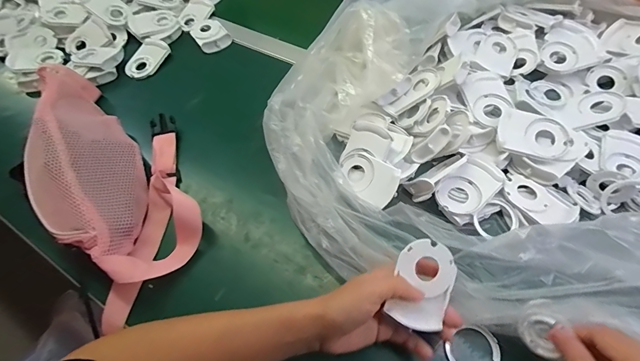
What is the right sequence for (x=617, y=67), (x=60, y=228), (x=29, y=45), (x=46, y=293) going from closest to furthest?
(x=60, y=228)
(x=617, y=67)
(x=29, y=45)
(x=46, y=293)

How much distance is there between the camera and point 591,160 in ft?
1.426

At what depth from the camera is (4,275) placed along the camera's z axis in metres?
1.492

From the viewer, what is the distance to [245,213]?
455mm

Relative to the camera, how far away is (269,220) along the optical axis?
1.464 ft

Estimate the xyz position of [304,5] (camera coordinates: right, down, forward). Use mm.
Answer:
(-40, -440, 880)

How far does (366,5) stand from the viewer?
47.3 cm

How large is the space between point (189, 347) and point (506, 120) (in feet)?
1.426

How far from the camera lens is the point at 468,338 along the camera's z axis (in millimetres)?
356

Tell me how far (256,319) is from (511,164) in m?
0.365

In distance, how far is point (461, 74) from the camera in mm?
461

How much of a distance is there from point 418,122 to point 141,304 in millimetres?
406

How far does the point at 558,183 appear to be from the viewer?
437 mm

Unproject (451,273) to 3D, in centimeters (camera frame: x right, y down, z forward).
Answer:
(12.5, 8.8, 33.2)

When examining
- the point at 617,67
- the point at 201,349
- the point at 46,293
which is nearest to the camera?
the point at 201,349

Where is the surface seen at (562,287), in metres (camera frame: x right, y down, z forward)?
(0.225, 0.099, 0.323)

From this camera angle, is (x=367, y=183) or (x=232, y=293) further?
(x=367, y=183)

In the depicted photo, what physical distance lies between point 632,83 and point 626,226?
0.909ft

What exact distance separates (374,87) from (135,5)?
545mm

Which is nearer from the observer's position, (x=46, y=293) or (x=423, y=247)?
(x=423, y=247)

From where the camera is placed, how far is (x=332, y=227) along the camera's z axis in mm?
392

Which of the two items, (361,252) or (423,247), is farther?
(361,252)

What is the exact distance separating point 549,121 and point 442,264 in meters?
0.251
